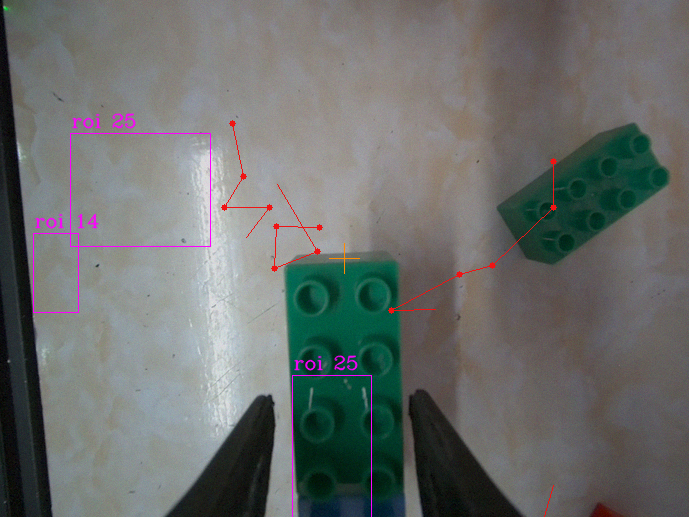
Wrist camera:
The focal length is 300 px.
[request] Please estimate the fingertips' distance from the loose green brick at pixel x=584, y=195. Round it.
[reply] Looks like 13 cm.
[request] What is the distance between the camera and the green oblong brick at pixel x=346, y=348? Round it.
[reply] Approximately 9 cm.
